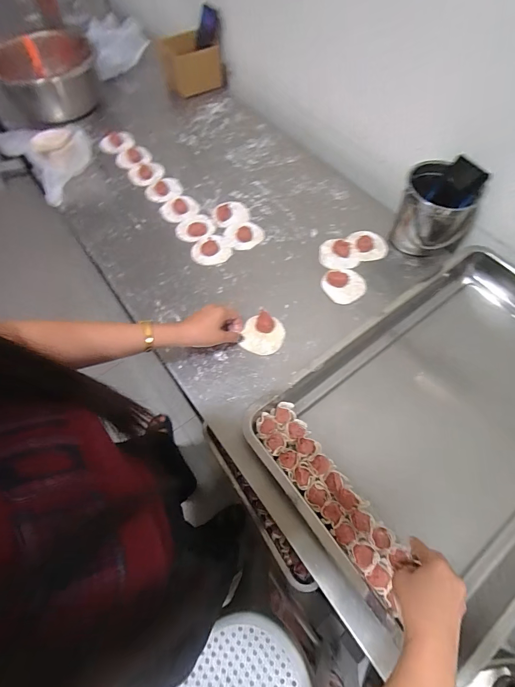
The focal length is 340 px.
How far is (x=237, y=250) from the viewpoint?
728 millimetres

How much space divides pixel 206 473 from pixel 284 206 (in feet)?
3.145

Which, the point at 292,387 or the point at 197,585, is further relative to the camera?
the point at 197,585

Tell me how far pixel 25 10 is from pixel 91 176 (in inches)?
37.47

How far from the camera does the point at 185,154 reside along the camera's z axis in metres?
0.898

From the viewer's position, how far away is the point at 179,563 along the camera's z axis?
109.0cm

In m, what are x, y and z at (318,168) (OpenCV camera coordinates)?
(0.155, -0.442, 0.857)

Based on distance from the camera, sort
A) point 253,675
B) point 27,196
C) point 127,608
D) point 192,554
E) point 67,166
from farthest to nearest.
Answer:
1. point 27,196
2. point 192,554
3. point 127,608
4. point 67,166
5. point 253,675

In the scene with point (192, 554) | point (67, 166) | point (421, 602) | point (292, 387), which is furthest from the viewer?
point (192, 554)

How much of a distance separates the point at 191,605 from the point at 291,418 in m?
0.851

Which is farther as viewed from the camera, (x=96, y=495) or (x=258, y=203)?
(x=258, y=203)

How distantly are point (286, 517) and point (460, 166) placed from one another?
0.683m

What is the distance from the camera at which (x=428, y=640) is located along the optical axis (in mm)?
311

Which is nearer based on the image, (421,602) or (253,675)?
(421,602)

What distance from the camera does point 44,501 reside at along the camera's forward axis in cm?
19.4

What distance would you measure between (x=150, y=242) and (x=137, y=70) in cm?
73.0

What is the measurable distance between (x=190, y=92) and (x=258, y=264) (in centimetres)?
67.0

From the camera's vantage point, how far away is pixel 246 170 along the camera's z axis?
857 millimetres

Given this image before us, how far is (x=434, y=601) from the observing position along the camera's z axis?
1.097 feet

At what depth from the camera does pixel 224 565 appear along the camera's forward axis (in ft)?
3.567

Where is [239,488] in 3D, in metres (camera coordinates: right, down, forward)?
(-0.037, 0.304, 0.714)

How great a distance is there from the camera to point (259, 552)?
1104 mm

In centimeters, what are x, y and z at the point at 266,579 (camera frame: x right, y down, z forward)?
(2.7, 73.0, 104.9)
